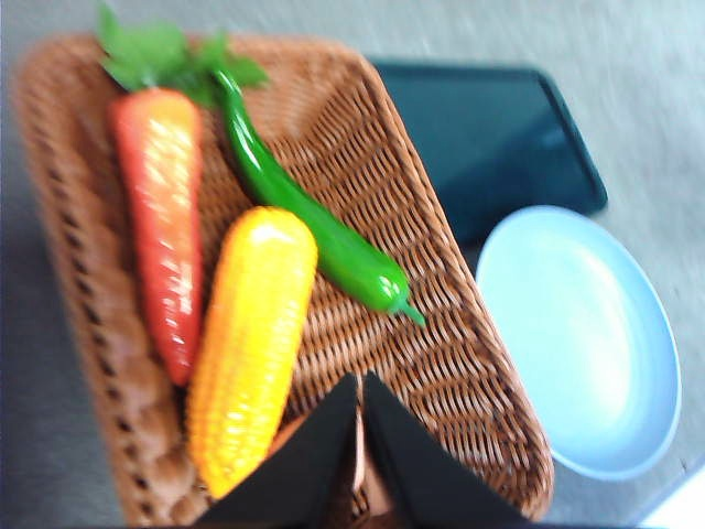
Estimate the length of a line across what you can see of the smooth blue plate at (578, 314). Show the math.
Real span ≈ 20.8 cm
Opposite edges: (531, 208), (647, 469)
Span in pixels = √((647 - 531)² + (469 - 208)²) = 286 px
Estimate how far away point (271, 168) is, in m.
0.28
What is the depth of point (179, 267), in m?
0.24
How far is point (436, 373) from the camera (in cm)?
30.5
